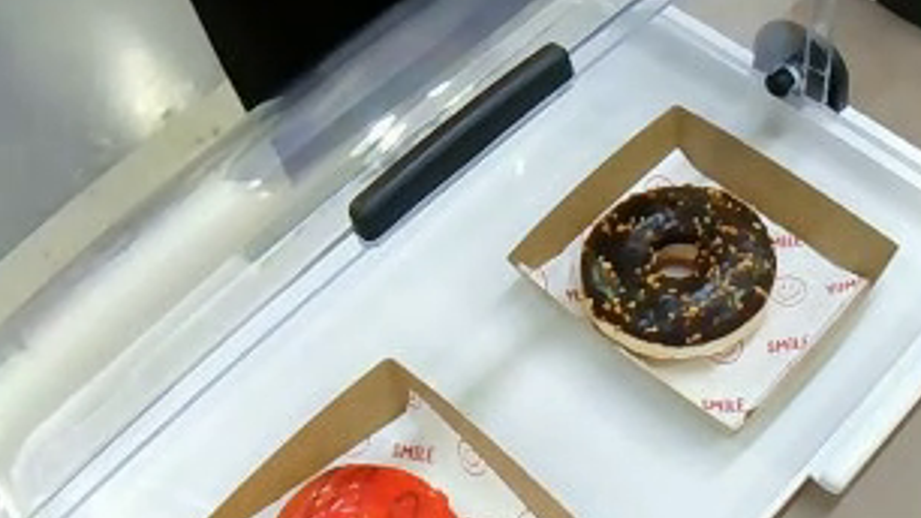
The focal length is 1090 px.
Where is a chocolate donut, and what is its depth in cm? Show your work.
Pixel: (678, 260)
Opposite edges: (582, 271), (775, 271)
Size in pixels = 775 - 582 = 193 px
Physical size ≈ 9.0 cm
Depth = focal length × physical size / size in pixels = 1090 × 9.0 / 193 = 50.8 cm
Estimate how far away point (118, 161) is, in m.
1.669
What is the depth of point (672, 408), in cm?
50.0
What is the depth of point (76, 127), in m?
1.710
